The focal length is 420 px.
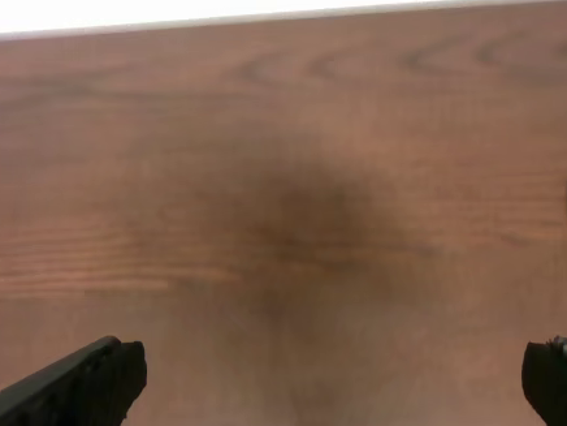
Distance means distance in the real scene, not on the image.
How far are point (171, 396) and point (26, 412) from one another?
1.001 ft

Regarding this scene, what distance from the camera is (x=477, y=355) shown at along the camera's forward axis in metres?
0.33

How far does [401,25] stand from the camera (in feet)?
1.70

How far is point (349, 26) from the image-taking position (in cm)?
52.4

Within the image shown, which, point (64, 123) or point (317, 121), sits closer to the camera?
point (317, 121)

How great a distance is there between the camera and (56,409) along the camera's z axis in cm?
7.4

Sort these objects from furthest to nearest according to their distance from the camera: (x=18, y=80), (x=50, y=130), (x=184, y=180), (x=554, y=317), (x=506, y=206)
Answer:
1. (x=18, y=80)
2. (x=50, y=130)
3. (x=184, y=180)
4. (x=506, y=206)
5. (x=554, y=317)

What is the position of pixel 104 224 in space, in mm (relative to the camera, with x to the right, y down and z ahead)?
(-168, 11, 425)

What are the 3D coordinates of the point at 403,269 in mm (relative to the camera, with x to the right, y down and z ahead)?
(109, 51, 372)

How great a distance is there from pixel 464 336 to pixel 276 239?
0.19m

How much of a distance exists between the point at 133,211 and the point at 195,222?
63 mm

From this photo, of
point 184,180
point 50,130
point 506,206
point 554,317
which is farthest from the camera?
point 50,130

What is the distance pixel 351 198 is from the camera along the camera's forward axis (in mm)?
411

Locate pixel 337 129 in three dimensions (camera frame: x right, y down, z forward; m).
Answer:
(0.059, -0.089, 0.451)

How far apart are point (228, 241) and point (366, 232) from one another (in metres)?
0.13

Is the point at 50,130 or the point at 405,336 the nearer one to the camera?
the point at 405,336

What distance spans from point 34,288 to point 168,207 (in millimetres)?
132

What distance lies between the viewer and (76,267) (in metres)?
0.41

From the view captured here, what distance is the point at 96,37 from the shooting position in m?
0.55

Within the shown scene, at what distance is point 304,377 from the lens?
340 millimetres

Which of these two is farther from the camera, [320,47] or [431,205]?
[320,47]

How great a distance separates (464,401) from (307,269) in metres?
0.17

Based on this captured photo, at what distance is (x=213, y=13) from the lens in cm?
54.5
